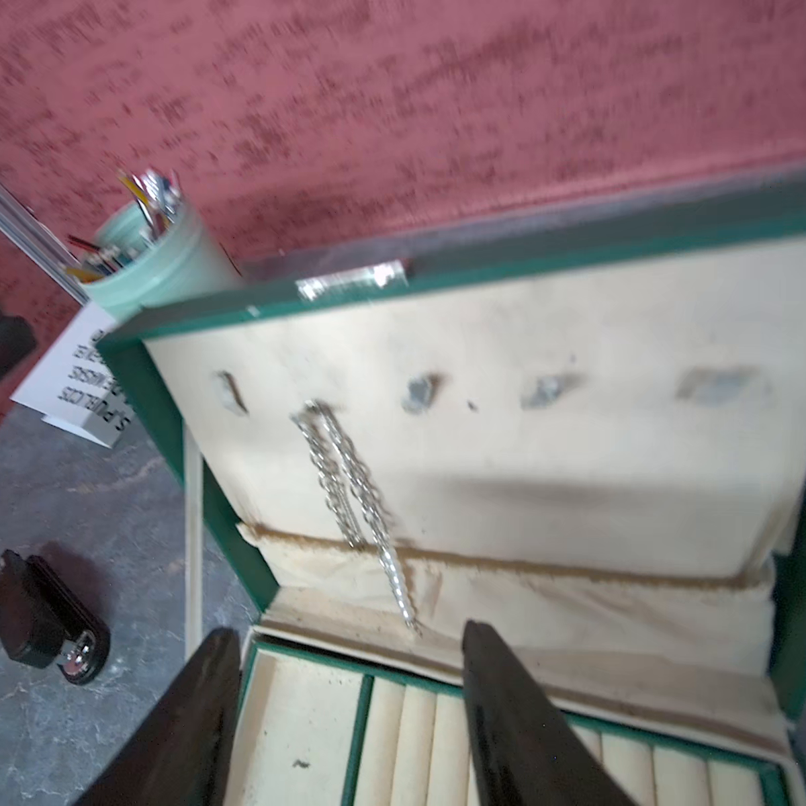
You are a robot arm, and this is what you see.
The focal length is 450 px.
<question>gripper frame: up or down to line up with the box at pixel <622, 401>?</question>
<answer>up</answer>
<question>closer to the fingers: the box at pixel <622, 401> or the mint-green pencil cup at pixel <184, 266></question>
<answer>box</answer>
